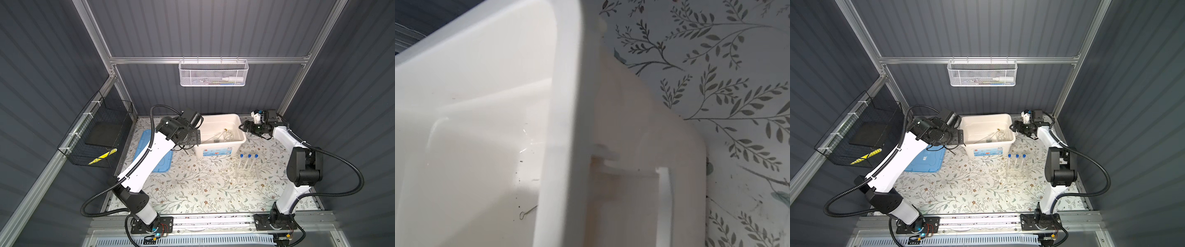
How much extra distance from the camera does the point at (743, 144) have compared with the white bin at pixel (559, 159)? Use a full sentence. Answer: Seen from the camera, the point at (743, 144) lies further off than the white bin at pixel (559, 159) by about 116 millimetres.
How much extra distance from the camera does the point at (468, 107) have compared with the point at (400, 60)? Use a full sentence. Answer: Seen from the camera, the point at (468, 107) lies further off than the point at (400, 60) by about 69 millimetres.
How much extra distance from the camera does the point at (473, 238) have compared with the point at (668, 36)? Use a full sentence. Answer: Seen from the camera, the point at (473, 238) lies further off than the point at (668, 36) by about 90 millimetres.
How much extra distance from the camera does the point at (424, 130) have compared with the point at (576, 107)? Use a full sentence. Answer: Seen from the camera, the point at (424, 130) lies further off than the point at (576, 107) by about 265 millimetres.
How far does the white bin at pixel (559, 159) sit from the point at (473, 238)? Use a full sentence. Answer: A straight line from the point at (473, 238) to the white bin at pixel (559, 159) would be 334 millimetres long.
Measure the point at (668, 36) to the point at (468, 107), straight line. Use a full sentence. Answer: The Euclidean distance from the point at (668, 36) to the point at (468, 107) measures 199 millimetres.
